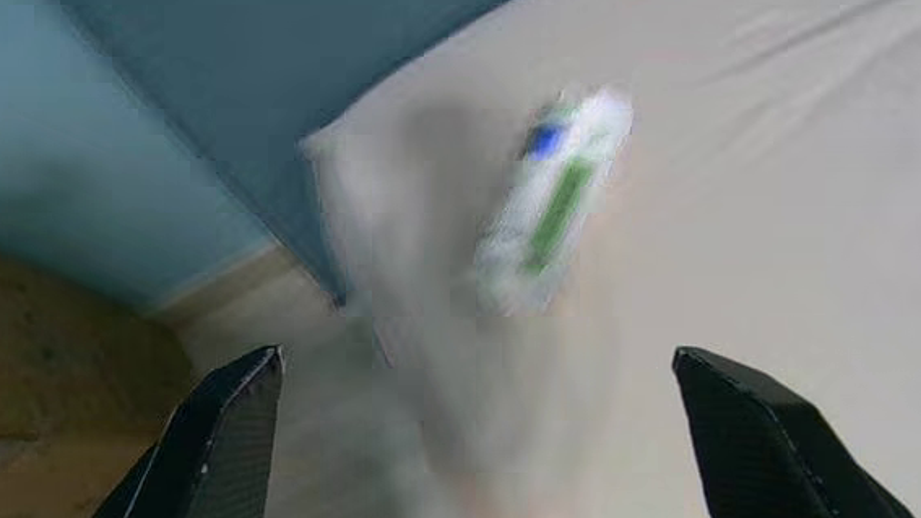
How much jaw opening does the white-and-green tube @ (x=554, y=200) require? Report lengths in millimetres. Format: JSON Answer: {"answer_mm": 46}
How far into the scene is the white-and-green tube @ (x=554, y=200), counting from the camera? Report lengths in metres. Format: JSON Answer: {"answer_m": 0.361}
